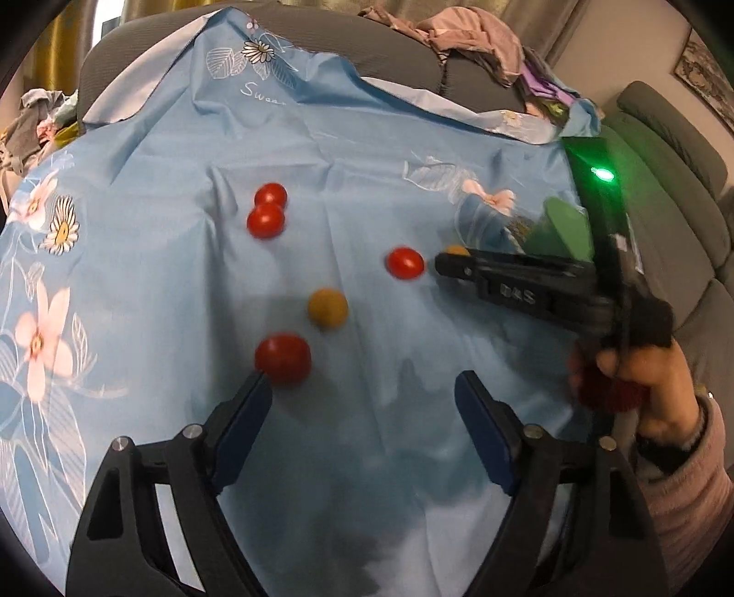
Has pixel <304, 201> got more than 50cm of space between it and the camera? No.
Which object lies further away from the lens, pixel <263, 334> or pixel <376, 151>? pixel <376, 151>
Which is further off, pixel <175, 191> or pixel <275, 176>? pixel <275, 176>
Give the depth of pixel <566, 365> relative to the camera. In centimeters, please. 18.8
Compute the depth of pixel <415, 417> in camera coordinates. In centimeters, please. 16.3
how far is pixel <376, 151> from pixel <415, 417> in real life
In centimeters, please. 30.7
